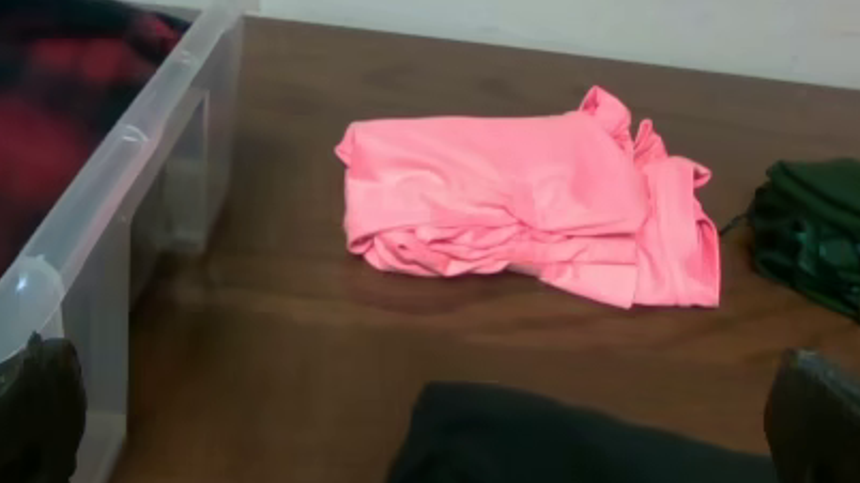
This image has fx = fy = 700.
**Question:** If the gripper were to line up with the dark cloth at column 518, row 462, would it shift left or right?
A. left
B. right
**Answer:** B. right

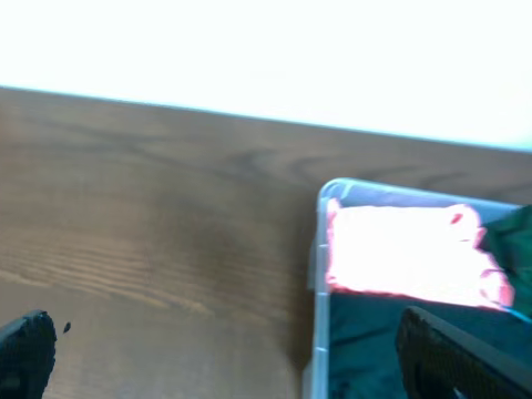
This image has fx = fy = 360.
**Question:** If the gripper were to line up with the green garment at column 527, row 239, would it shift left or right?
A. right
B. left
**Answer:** A. right

